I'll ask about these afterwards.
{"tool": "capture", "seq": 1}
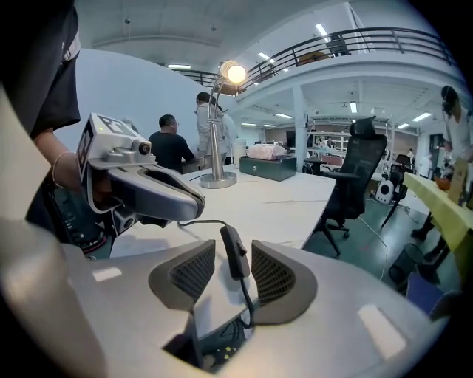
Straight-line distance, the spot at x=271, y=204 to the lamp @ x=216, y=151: 27cm.
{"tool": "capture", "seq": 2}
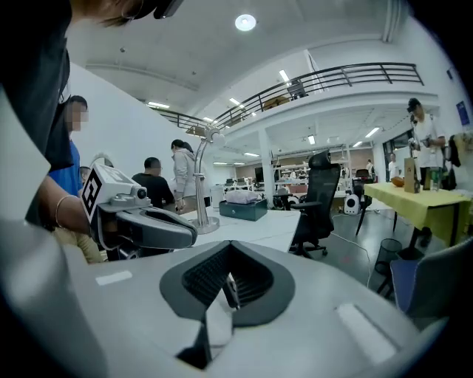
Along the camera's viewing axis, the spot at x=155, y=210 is 16cm out.
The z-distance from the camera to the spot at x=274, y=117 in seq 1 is 449cm.
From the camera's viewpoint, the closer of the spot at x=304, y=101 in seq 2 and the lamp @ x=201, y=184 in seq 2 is the lamp @ x=201, y=184 in seq 2.
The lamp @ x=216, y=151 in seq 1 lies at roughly 40cm from the camera.
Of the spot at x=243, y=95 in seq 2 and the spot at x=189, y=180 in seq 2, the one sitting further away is the spot at x=243, y=95 in seq 2.
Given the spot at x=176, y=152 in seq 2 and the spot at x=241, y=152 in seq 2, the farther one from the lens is the spot at x=241, y=152 in seq 2.
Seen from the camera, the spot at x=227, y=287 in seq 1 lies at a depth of 10cm.
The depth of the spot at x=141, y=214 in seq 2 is 13cm.
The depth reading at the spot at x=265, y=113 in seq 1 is 421cm.
